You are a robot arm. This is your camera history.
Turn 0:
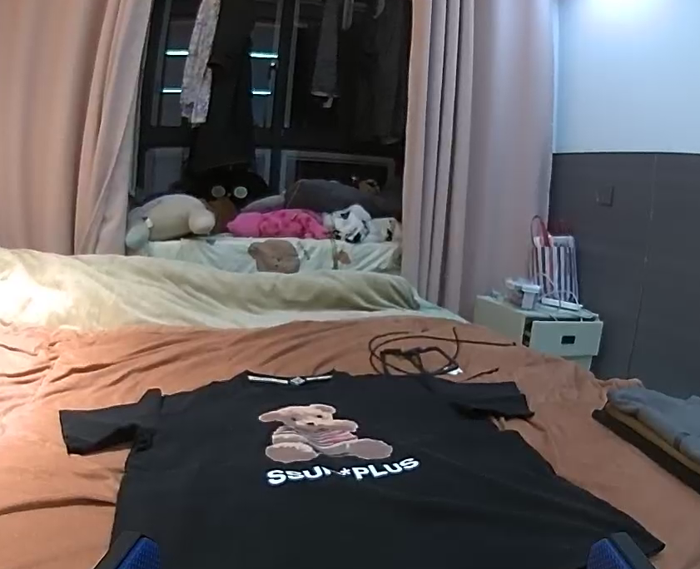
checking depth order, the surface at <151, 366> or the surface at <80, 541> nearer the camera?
Of the surface at <151, 366> and the surface at <80, 541>, the one in front from the camera's view is the surface at <80, 541>.
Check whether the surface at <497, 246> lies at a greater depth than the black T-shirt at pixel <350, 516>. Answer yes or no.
yes
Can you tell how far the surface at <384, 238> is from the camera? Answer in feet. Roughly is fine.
The camera sees the surface at <384, 238> at a depth of 7 feet.
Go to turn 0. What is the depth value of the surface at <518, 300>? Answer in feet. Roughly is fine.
Relative to the camera, the surface at <518, 300> sits at a depth of 6 feet.
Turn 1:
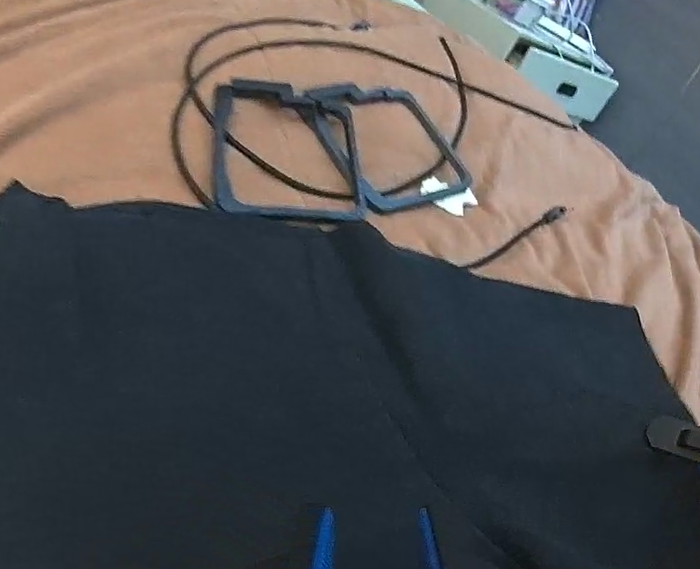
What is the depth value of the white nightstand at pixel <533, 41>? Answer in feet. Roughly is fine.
The white nightstand at pixel <533, 41> lies at roughly 3 feet from the camera.
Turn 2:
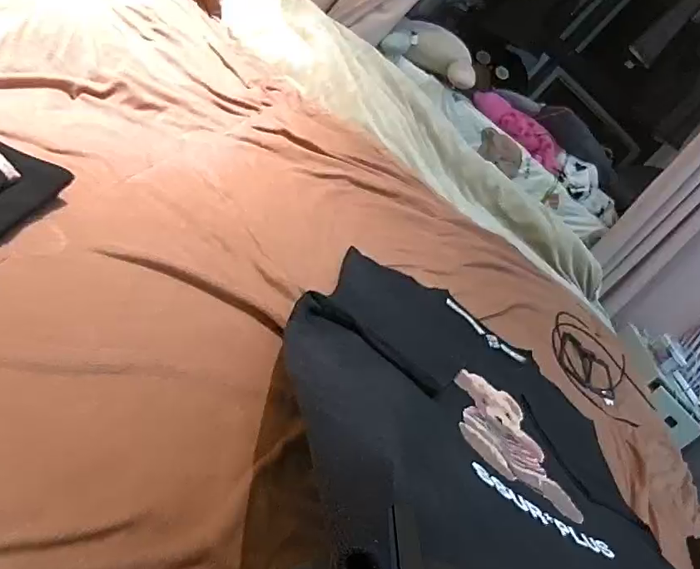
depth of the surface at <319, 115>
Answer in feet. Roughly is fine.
Seen from the camera, the surface at <319, 115> lies at a depth of 3 feet.
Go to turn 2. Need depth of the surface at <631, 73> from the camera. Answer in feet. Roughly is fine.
The distance between the camera and the surface at <631, 73> comes out to 7 feet.
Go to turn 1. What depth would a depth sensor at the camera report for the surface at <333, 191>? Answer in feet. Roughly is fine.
Looking through the camera, the surface at <333, 191> is about 1 foot away.
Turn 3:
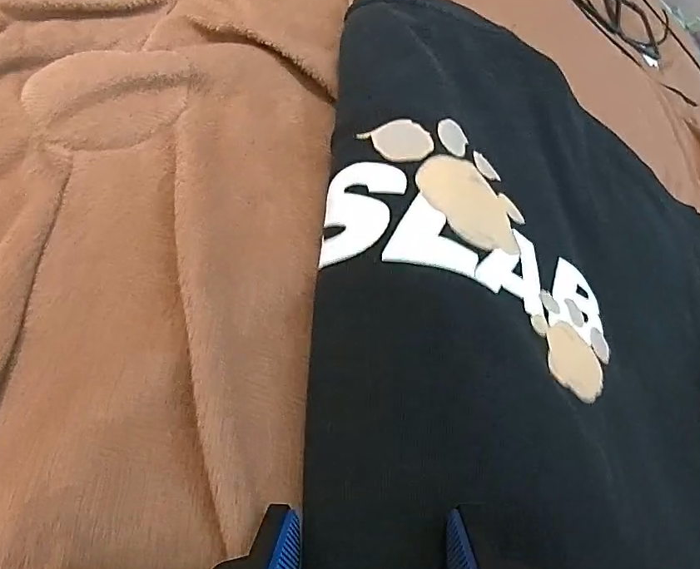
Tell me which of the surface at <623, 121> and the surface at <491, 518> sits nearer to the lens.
Depth-wise, of the surface at <623, 121> and the surface at <491, 518>, the nearer is the surface at <491, 518>.
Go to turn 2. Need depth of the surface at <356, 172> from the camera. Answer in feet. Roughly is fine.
The surface at <356, 172> sits 3 feet from the camera.
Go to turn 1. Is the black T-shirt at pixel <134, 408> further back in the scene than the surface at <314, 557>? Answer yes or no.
yes
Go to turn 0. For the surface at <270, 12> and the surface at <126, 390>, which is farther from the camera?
Of the surface at <270, 12> and the surface at <126, 390>, the one sitting further away is the surface at <270, 12>.
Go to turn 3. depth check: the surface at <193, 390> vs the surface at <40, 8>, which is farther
For the surface at <193, 390> versus the surface at <40, 8>, the deeper object is the surface at <40, 8>.
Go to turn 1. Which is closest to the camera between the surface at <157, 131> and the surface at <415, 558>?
Out of the surface at <157, 131> and the surface at <415, 558>, closest to the camera is the surface at <415, 558>.
